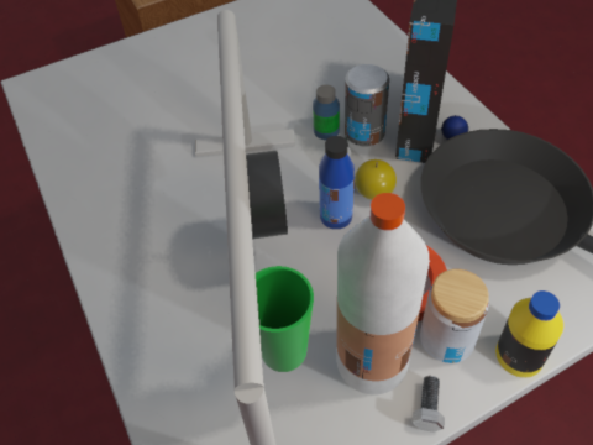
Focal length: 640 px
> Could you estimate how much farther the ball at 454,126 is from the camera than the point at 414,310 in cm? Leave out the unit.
33.8
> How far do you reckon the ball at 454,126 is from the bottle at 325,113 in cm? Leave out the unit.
20.1
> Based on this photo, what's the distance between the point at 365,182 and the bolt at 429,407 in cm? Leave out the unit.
32.0
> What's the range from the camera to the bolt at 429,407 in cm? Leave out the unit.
75.1
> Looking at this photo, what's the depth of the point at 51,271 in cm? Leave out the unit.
186.2
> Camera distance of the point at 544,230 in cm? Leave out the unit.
90.7
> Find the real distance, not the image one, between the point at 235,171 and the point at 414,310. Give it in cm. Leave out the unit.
22.9
